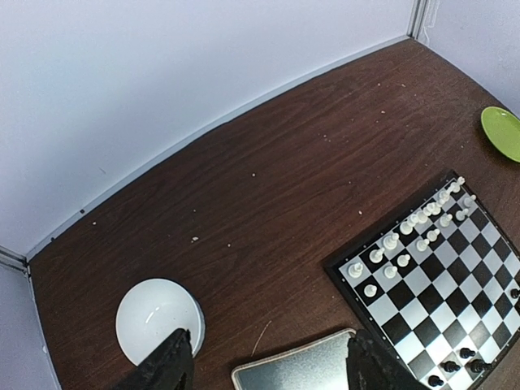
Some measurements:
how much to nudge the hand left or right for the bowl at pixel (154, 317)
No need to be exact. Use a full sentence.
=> Seen from the wrist camera, the bowl at pixel (154, 317) is offset from the fingertips by 16 cm to the left.
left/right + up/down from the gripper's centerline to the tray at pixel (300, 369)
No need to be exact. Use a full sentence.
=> To aim the arm at the tray at pixel (300, 369), jog it 4 cm to the right and 23 cm down.
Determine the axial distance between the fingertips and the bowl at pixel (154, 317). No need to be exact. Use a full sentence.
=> Projected onto the approach axis, the distance from the fingertips to the bowl at pixel (154, 317) comes to 17 cm.
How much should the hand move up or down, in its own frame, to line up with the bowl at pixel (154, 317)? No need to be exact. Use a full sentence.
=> The TCP, moving up or down in the gripper's frame to center on the bowl at pixel (154, 317), needs to go 19 cm down.
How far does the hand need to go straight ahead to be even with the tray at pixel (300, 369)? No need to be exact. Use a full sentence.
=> Ignoring sideways offset, the tray at pixel (300, 369) is ahead of the fingertips along the gripper's axis by 13 cm.
